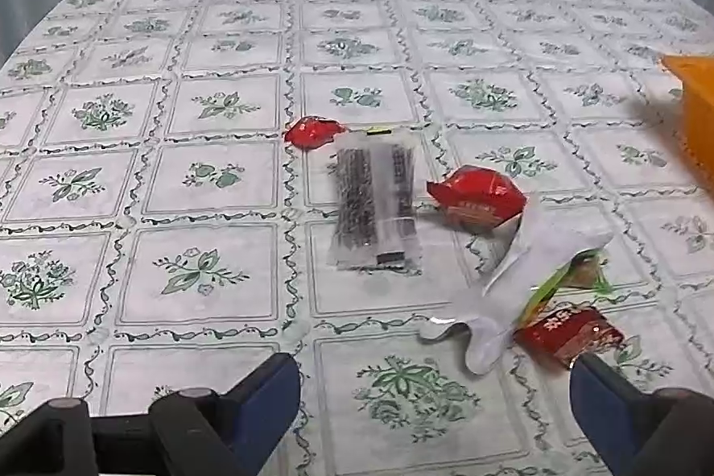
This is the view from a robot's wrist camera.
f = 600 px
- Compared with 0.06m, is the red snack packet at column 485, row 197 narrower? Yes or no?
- Yes.
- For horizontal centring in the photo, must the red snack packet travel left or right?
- Left.
